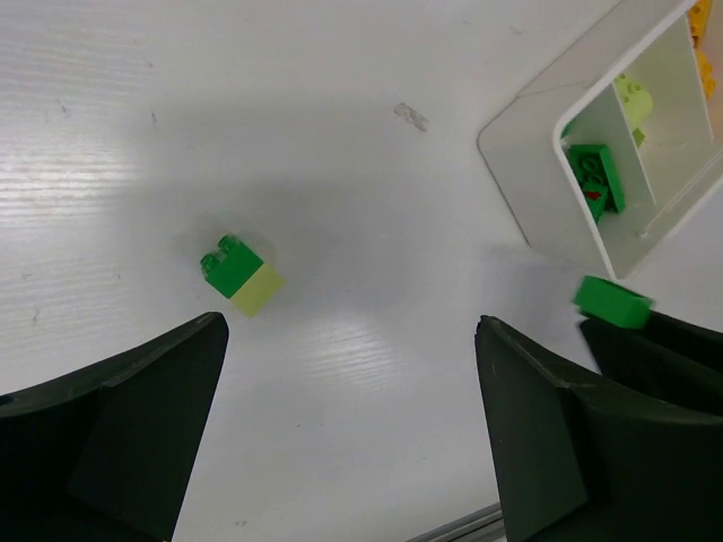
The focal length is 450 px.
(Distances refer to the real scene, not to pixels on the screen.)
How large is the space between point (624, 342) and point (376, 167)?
7.66 inches

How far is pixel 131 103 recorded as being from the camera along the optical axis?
0.829 feet

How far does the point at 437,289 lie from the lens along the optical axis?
371 millimetres

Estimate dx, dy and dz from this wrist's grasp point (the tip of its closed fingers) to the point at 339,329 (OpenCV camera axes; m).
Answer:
(-0.011, 0.025, 0.191)

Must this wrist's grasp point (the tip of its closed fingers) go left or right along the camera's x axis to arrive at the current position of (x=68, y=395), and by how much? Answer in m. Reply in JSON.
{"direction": "left", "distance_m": 0.046}

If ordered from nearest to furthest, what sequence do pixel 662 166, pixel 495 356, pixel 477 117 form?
pixel 495 356 → pixel 477 117 → pixel 662 166

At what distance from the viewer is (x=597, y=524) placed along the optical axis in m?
0.07

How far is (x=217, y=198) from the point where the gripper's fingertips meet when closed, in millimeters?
172

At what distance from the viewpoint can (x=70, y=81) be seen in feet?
0.78

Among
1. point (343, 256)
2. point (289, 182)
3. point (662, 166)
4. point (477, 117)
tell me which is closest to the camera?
point (289, 182)

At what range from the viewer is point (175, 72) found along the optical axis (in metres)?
0.26

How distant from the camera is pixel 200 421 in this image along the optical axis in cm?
12.8

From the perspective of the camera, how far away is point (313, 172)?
30.6cm

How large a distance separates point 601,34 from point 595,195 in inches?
4.91

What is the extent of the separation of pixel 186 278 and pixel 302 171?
0.10 m

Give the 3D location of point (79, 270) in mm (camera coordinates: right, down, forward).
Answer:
(-167, -3, 260)

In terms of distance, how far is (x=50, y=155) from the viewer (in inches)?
9.54

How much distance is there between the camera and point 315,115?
11.71 inches

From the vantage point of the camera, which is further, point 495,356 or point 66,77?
point 66,77

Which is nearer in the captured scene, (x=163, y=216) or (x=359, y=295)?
(x=163, y=216)

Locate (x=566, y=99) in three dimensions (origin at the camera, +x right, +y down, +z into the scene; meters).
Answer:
(0.132, -0.113, 0.284)

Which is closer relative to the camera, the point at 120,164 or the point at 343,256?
the point at 120,164

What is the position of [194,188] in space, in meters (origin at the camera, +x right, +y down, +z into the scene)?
(-0.104, -0.054, 0.276)

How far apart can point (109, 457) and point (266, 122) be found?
24.2 centimetres

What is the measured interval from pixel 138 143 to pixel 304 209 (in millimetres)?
109

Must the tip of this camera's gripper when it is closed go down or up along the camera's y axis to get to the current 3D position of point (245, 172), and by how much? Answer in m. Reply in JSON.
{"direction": "up", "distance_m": 0.083}

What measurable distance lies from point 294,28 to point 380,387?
272 mm
